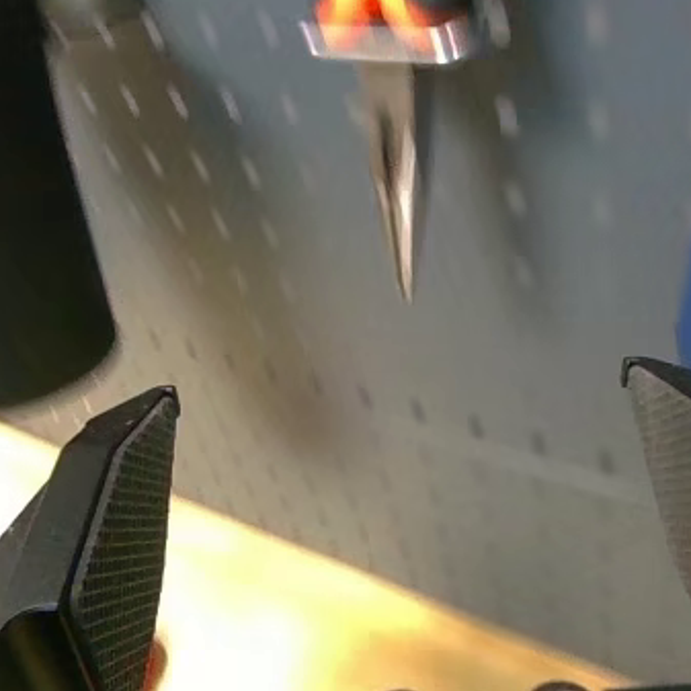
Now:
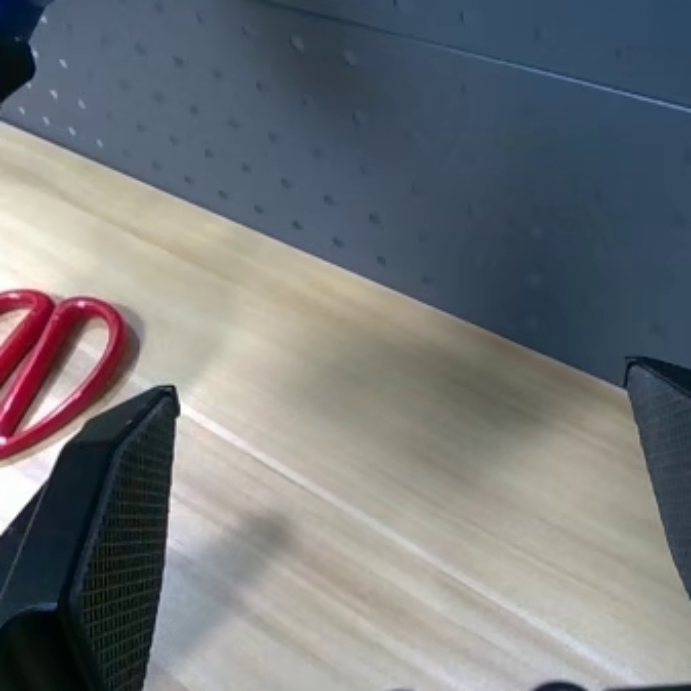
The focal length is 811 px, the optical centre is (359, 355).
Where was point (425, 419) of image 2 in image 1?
out of view
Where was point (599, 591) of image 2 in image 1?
out of view
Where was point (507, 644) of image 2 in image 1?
out of view
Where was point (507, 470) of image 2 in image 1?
out of view
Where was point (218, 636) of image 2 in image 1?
out of view
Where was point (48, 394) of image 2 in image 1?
out of view
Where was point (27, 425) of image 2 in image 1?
out of view
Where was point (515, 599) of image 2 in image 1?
out of view
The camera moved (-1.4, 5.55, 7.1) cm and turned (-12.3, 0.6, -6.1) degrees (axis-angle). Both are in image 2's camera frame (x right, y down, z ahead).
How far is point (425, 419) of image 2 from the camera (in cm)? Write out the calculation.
Same point in image 1: out of view, so can't triangulate
Depth by eye ≈ 31.8 cm
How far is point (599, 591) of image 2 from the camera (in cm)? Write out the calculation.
Same point in image 1: out of view, so can't triangulate
Depth by eye ≈ 26.8 cm
